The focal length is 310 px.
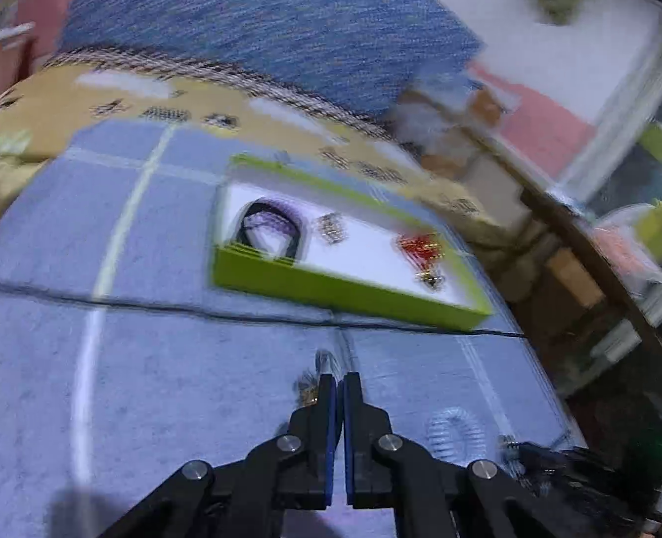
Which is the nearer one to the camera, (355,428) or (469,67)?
(355,428)

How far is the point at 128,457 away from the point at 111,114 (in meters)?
0.59

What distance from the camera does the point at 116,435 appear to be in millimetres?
91

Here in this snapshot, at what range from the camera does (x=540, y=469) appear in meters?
0.17

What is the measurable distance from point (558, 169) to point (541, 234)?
1.925 ft

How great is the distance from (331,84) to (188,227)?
1.38 meters

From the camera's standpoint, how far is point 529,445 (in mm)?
190

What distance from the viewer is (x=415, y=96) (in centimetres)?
131.3

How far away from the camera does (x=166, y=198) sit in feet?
0.73

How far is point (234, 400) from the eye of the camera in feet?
0.45

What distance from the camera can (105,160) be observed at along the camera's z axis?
8.49 inches

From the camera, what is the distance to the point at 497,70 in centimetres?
130.9

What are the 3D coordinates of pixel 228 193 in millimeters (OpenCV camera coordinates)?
(-95, -72, 267)

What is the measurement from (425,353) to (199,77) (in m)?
1.11

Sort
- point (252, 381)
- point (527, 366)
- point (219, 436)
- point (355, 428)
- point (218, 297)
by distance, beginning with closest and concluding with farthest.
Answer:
point (355, 428)
point (219, 436)
point (252, 381)
point (218, 297)
point (527, 366)

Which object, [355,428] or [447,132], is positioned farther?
[447,132]

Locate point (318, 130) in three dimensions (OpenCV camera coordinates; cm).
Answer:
(-4.3, -44.8, 91.3)
